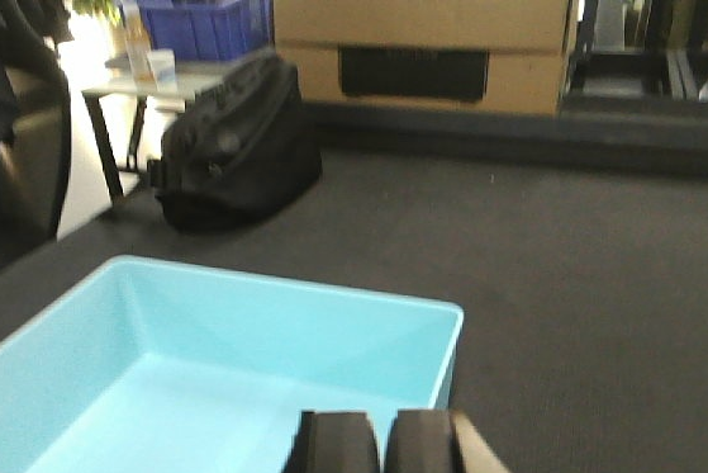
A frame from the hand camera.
- the black bag width (inches): 7.3
- the long cardboard box depth (from camera) (inches): 42.4
- the black bag distance from lens (inches): 32.8
